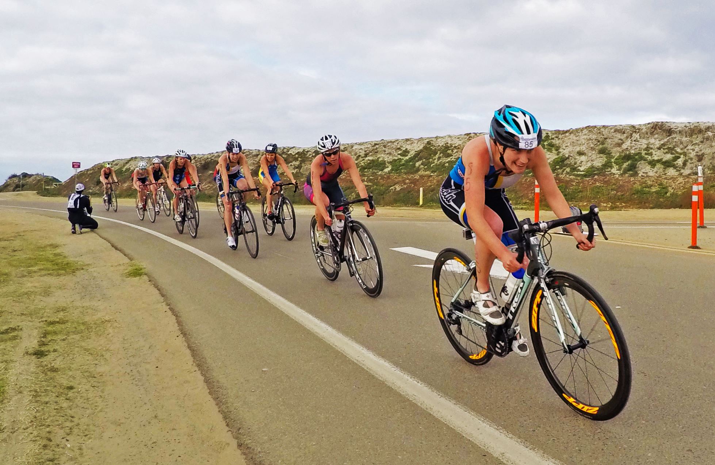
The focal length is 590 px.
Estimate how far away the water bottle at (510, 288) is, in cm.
392.8
